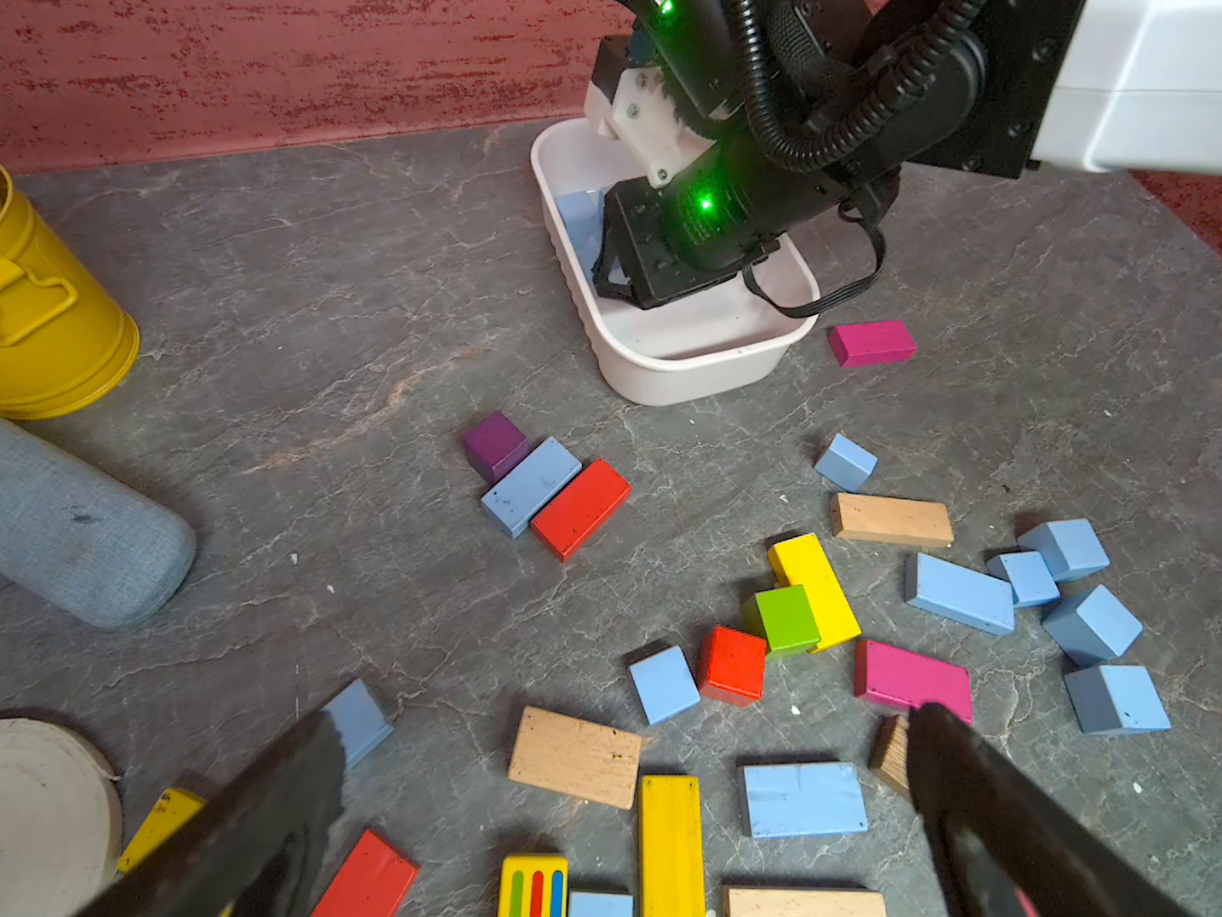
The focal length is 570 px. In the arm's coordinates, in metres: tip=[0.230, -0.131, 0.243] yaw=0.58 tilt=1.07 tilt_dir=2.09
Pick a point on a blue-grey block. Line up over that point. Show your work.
Blue-grey block: pixel (946, 590)
Going straight down, the gripper lands at: (575, 794)
Error right in the picture ~ 0.224 m
Error up in the picture ~ 0.101 m
Picture right, in the arm's axes = (cos(yaw), sin(yaw)) = (cos(0.58), sin(0.58)) = (0.836, 0.548)
Picture up, in the arm's axes = (-sin(yaw), cos(yaw)) = (-0.548, 0.836)
Move = error right * picture right + error up * picture up = 0.224 * (0.836, 0.548) + 0.101 * (-0.548, 0.836) = (0.132, 0.207) m
Goal = tip + move = (0.230, -0.131) + (0.132, 0.207) = (0.362, 0.076) m
Distance to move = sqrt(0.132**2 + 0.207**2) = 0.246 m
Lined up already (within 0.02 m)? 0.246 >= 0.02, so no
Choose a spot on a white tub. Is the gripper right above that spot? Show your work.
White tub: pixel (702, 327)
Going straight down, the gripper lands at: (575, 794)
Error right in the picture ~ 0.088 m
Error up in the picture ~ 0.294 m
Picture right, in the arm's axes = (cos(yaw), sin(yaw)) = (cos(0.58), sin(0.58)) = (0.836, 0.548)
Picture up, in the arm's axes = (-sin(yaw), cos(yaw)) = (-0.548, 0.836)
Move = error right * picture right + error up * picture up = 0.088 * (0.836, 0.548) + 0.294 * (-0.548, 0.836) = (-0.088, 0.294) m
Goal = tip + move = (0.230, -0.131) + (-0.088, 0.294) = (0.142, 0.163) m
Distance to move = sqrt((-0.088)**2 + 0.294**2) = 0.307 m
Lined up (within 0.02 m)? 0.307 >= 0.02, so no
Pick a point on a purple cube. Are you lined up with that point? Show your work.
Purple cube: pixel (498, 444)
Going straight down, the gripper lands at: (575, 794)
Error right in the picture ~ -0.056 m
Error up in the picture ~ 0.170 m
Picture right, in the arm's axes = (cos(yaw), sin(yaw)) = (cos(0.58), sin(0.58)) = (0.836, 0.548)
Picture up, in the arm's axes = (-sin(yaw), cos(yaw)) = (-0.548, 0.836)
Move = error right * picture right + error up * picture up = -0.056 * (0.836, 0.548) + 0.170 * (-0.548, 0.836) = (-0.140, 0.111) m
Goal = tip + move = (0.230, -0.131) + (-0.140, 0.111) = (0.090, -0.020) m
Distance to move = sqrt((-0.140)**2 + 0.111**2) = 0.179 m
Lined up (within 0.02 m)? 0.179 >= 0.02, so no
